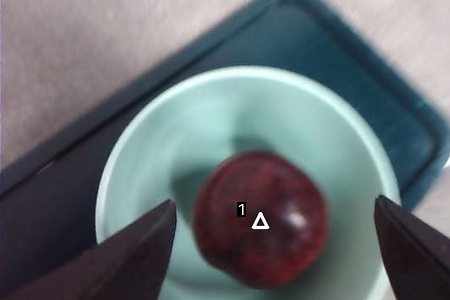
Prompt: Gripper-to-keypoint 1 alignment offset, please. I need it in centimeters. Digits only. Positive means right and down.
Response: (-1, 2)

